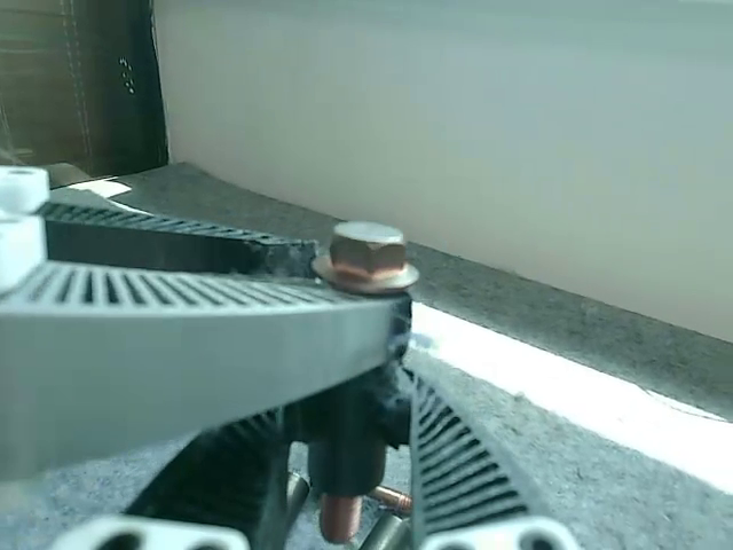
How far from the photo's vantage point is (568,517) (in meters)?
0.264

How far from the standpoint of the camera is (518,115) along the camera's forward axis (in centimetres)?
45.7

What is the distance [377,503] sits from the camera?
0.848ft

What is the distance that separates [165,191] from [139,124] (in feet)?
0.481

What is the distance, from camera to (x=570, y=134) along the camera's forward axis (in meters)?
0.438

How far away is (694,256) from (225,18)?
0.556 m

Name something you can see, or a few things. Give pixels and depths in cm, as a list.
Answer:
- black sleeve (351,441): 11.3 cm

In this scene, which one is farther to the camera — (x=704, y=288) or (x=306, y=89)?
(x=306, y=89)

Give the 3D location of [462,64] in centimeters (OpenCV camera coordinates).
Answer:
(7.5, -19.1, 47.0)

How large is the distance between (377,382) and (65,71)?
2.328 feet

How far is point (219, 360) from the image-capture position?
71mm

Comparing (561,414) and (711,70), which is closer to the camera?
(561,414)

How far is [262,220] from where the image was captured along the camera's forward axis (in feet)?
1.936

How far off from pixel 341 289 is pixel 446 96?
426mm

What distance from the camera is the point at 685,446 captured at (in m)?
0.314

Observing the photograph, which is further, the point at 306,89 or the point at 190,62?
the point at 190,62

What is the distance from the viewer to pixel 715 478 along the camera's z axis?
0.957ft

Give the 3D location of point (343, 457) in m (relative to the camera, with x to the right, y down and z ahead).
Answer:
(-0.008, 0.040, 0.115)
